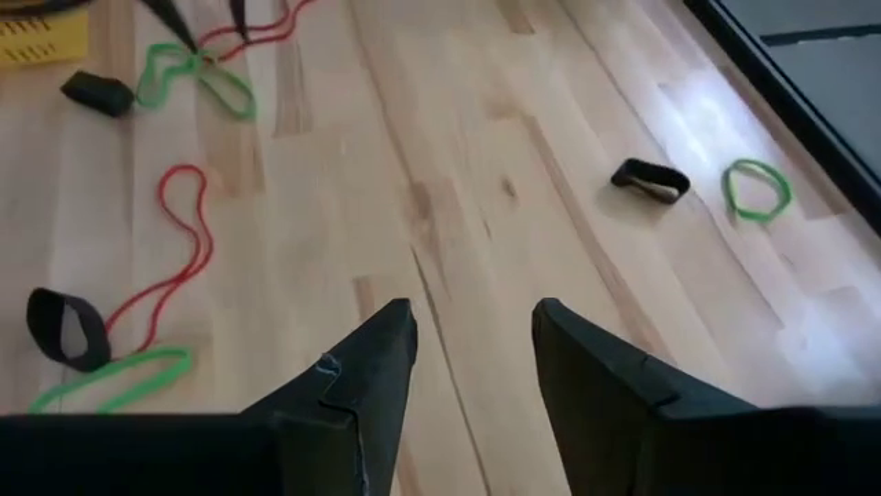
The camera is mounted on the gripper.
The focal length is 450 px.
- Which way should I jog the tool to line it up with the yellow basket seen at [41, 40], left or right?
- Left
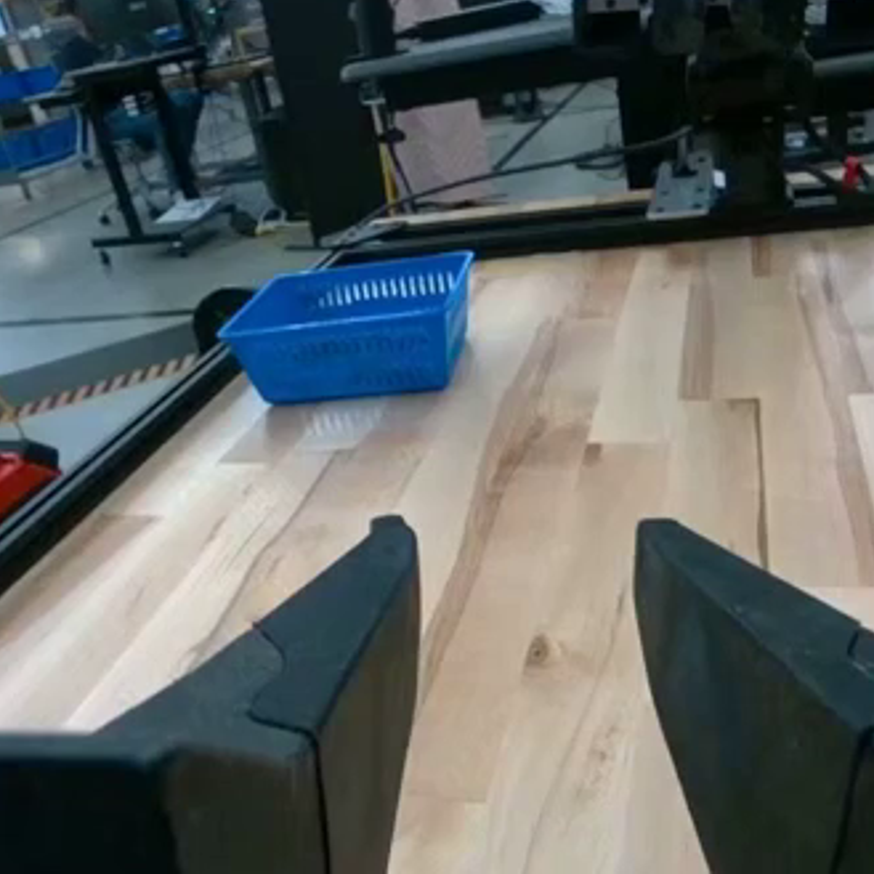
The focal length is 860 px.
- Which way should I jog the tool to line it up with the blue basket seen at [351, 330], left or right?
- Left
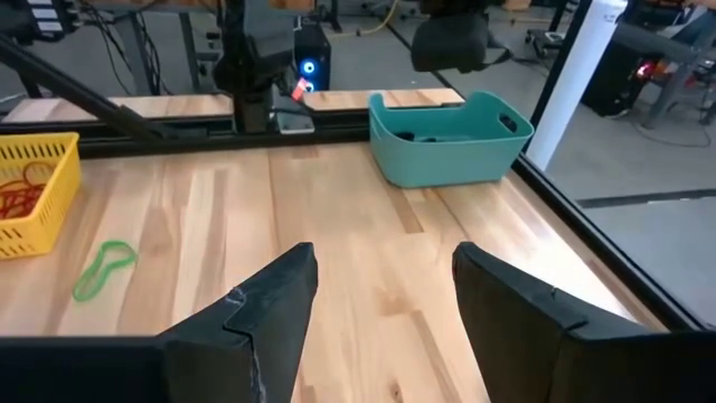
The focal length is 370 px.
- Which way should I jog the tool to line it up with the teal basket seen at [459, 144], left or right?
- Right
